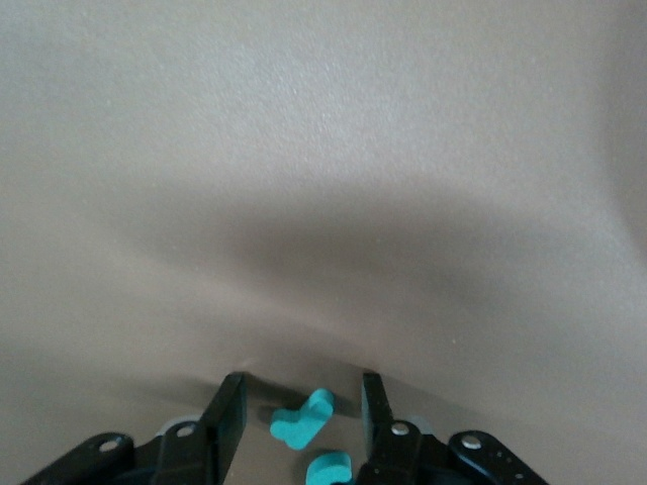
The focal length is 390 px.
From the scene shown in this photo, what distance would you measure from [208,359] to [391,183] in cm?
9.9

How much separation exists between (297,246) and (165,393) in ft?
0.273

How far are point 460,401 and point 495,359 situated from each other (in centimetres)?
2.2

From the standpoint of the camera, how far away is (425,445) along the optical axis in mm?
113

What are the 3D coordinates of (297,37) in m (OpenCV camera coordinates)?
(-0.010, -0.071, 0.133)

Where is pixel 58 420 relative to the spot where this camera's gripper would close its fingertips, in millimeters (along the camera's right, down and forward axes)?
(-104, 12, 1)

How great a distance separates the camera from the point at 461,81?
5.22 inches

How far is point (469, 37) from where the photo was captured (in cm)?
13.0

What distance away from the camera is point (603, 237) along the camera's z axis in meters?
0.140

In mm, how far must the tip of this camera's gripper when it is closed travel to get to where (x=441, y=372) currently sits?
58

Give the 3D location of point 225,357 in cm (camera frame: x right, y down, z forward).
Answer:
(-4.0, 4.4, 15.6)

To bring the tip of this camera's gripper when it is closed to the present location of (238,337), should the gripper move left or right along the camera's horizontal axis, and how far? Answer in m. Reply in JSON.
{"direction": "left", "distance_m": 0.024}

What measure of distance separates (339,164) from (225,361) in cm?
8.9

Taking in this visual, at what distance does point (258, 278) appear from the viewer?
14.9cm

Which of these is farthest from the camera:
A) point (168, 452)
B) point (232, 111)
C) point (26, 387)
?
point (26, 387)

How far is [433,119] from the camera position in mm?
135

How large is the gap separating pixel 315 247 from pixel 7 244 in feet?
0.398

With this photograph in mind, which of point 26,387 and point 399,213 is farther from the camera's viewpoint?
point 26,387

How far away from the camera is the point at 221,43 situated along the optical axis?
0.135m

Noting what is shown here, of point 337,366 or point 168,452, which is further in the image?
point 337,366

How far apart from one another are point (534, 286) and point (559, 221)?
0.025m

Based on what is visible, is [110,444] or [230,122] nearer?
[110,444]

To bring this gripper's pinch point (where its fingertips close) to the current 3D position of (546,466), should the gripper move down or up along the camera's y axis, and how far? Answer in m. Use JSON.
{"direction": "down", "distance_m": 0.027}

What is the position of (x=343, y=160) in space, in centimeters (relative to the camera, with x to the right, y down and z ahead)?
(0.6, -3.1, 14.0)

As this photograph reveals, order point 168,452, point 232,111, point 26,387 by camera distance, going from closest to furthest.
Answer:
1. point 168,452
2. point 232,111
3. point 26,387

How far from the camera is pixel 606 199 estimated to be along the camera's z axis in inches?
5.40

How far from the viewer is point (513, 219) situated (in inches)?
5.51
